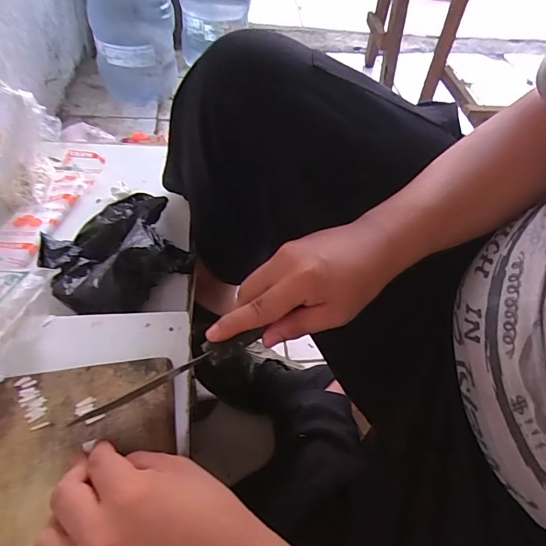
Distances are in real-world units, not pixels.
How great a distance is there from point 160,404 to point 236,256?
0.314 meters

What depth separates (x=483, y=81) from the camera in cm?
168.1

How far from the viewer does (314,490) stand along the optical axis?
495 millimetres

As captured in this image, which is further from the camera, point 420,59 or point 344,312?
point 420,59

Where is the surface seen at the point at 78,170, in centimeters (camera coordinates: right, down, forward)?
(-31.4, -16.6, 67.9)

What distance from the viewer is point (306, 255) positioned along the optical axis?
1.101ft

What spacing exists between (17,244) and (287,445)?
45.1cm

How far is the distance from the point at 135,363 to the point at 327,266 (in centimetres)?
20.1

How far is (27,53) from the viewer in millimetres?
991

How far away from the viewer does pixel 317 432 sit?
0.569 m

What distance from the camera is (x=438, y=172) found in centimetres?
38.5

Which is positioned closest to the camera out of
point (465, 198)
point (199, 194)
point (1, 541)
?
point (1, 541)

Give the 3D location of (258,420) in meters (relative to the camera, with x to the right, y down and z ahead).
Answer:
(-0.025, 0.257, 0.731)

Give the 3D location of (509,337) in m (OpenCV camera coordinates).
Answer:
(0.179, 0.049, 0.318)

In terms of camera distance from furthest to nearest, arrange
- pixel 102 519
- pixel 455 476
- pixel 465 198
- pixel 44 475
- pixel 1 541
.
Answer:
1. pixel 455 476
2. pixel 465 198
3. pixel 44 475
4. pixel 1 541
5. pixel 102 519

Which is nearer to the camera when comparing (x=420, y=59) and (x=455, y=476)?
(x=455, y=476)

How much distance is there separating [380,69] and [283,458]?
4.954ft

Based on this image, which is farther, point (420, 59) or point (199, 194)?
point (420, 59)

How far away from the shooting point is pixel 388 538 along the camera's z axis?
448mm

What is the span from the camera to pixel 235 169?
0.544m

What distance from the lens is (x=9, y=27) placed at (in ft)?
3.003

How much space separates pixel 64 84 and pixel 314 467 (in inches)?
51.50

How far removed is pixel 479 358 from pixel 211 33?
54.00 inches
